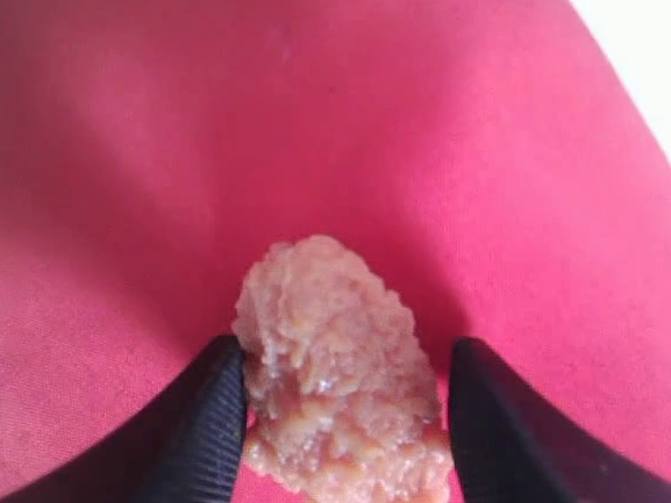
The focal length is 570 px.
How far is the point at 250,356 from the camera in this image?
0.11 m

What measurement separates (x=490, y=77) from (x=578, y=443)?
0.219ft

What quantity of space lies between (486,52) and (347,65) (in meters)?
0.03

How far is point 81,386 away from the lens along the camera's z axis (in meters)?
0.13

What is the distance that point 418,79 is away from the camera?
0.11 m

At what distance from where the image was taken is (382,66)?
0.11 metres

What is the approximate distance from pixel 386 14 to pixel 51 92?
0.218 ft

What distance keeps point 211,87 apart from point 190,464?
0.227 ft

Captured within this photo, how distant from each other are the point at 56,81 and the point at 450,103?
76 mm

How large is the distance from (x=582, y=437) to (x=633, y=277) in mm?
55

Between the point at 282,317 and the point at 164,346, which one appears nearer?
the point at 282,317

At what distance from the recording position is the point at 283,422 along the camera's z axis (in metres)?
0.10

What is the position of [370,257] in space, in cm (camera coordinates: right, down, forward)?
(0.7, 0.1, 11.6)

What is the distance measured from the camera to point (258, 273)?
107mm

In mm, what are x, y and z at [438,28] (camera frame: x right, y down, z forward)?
(20, -42, 106)

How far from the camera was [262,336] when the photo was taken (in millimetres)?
105

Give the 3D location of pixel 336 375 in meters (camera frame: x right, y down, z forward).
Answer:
(0.000, 0.022, 0.103)

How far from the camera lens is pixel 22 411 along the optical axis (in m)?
0.13

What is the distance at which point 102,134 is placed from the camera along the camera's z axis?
0.375 feet
